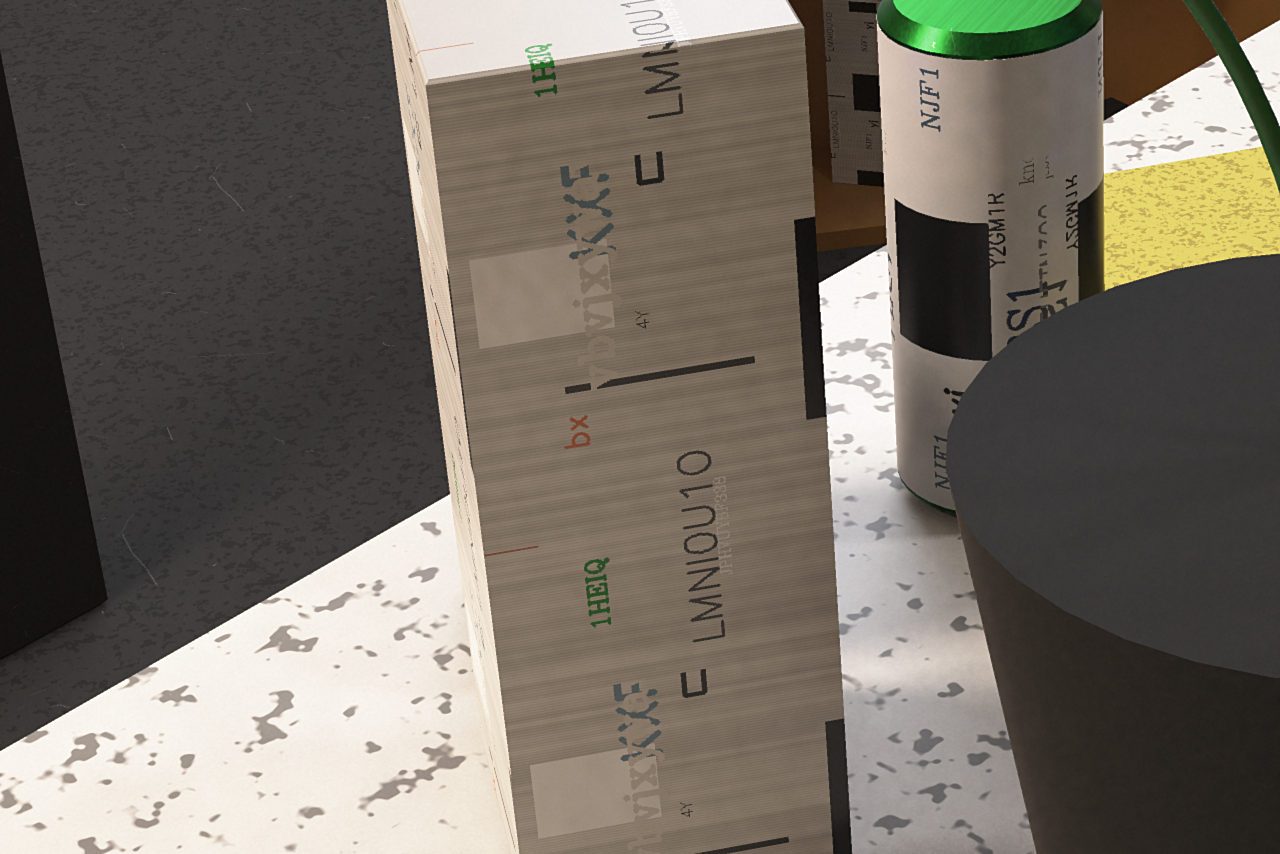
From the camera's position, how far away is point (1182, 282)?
0.640 metres

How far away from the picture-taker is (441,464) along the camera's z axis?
2355mm

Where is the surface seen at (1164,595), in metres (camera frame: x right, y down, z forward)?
(0.088, 0.028, 0.548)

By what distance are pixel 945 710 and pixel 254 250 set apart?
1.966 metres

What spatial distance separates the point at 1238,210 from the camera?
2.948 ft

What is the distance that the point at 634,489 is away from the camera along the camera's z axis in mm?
645

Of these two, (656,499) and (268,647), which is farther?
(268,647)

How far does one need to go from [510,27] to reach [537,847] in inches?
7.03

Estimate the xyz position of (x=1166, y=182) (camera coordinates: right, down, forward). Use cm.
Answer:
(14.8, -6.9, 91.6)

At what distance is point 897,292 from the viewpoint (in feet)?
2.623

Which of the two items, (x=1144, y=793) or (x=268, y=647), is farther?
(x=268, y=647)

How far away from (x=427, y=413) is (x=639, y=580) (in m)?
1.771

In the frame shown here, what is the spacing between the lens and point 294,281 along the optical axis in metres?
2.616

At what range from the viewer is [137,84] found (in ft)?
9.745

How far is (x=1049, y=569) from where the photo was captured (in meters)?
0.558

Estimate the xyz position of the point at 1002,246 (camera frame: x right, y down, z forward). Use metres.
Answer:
(0.086, -0.043, 0.773)

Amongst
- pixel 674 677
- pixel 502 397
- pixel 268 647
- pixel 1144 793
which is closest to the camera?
pixel 1144 793

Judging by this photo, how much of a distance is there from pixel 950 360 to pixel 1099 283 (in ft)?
0.135

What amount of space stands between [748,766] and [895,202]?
6.52 inches

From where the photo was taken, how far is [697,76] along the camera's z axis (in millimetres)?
603

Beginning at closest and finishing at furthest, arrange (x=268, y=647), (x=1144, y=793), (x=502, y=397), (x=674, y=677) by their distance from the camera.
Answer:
(x=1144, y=793), (x=502, y=397), (x=674, y=677), (x=268, y=647)

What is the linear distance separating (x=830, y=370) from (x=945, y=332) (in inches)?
4.05

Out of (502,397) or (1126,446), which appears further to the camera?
(502,397)
